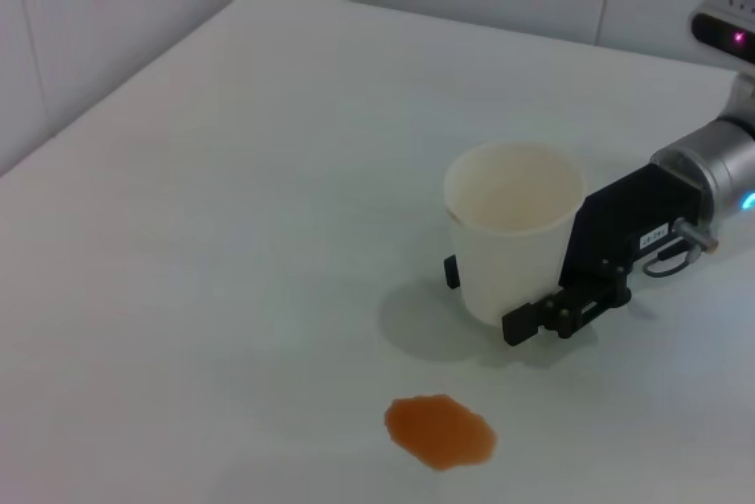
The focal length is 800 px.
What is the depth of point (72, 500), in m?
0.357
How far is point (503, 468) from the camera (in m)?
0.396
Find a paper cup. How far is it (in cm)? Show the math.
Position in the image: (516, 195)
Endpoints: (507, 142), (533, 300)
Span in the image = sqrt((533 - 507)^2 + (300 - 142)^2) = 160 px
Real span ≈ 8.3 cm
Distance from the camera = focal length * real span / span in the image = 800 * 8.3 / 160 = 41.5 cm
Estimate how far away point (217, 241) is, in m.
0.518
